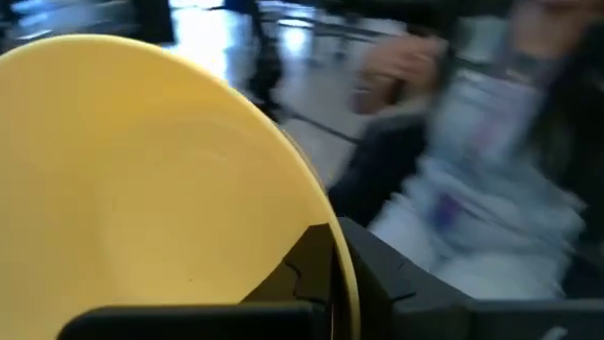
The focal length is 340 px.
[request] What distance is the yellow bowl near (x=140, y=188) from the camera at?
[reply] Approximately 5.3 inches.
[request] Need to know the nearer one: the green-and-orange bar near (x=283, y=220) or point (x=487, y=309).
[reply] I can't tell, because I don't see any green-and-orange bar.
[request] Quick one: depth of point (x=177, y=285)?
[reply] It's 5.4 inches away.
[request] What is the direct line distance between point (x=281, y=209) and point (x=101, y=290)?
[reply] Best guess: 3.4 inches.
